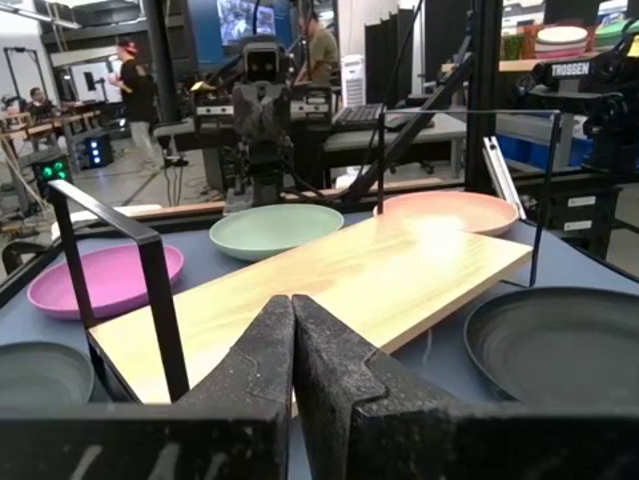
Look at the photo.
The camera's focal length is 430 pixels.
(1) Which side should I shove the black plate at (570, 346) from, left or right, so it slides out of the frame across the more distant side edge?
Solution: right
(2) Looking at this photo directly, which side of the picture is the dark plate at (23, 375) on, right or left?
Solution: left
